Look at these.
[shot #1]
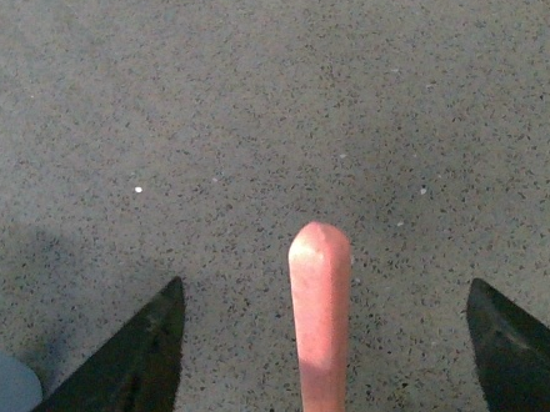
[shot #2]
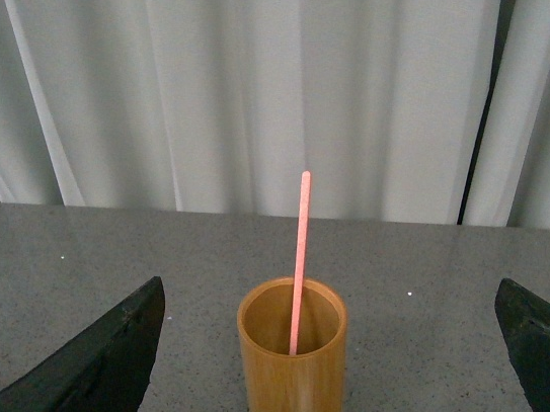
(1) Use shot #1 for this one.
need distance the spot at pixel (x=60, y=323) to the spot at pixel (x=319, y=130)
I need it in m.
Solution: About 0.206 m.
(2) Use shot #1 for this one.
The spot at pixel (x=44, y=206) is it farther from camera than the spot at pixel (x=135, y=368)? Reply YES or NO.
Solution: YES.
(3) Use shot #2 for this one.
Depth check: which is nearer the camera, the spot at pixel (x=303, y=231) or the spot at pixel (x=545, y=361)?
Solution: The spot at pixel (x=545, y=361).
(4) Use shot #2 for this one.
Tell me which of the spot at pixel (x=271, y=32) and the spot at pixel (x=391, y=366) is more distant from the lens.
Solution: The spot at pixel (x=271, y=32).
